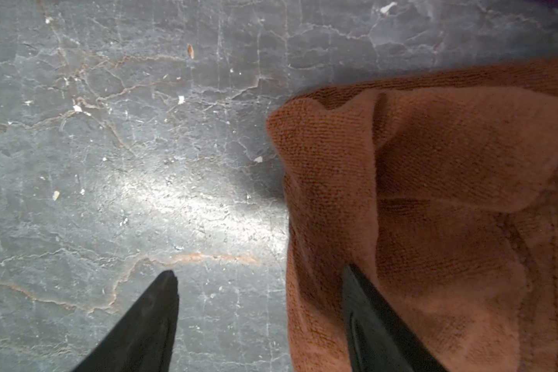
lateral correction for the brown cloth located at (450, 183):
Right.
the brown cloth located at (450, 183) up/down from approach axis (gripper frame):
Up: 3 cm.
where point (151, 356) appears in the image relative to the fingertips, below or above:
Below.
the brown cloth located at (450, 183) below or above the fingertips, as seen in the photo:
Above.
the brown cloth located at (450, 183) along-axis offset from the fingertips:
2 cm.
